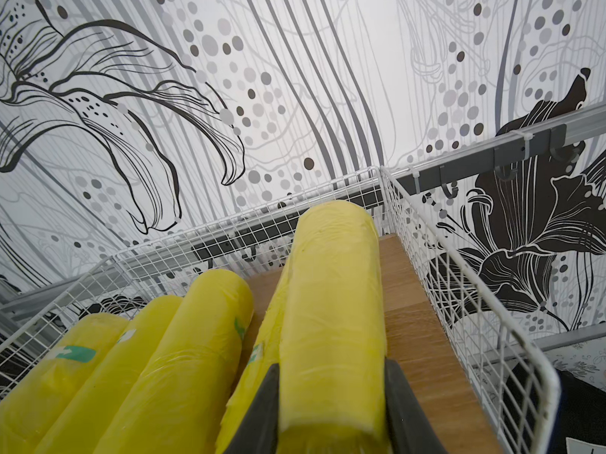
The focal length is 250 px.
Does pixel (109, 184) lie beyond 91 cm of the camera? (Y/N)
N
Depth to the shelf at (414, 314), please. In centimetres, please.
17.1 cm
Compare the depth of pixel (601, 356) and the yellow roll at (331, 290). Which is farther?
Pixel (601, 356)
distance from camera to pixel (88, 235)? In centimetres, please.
42.8 cm
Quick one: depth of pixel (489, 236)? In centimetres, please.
39.9 cm
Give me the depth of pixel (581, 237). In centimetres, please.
38.7 cm
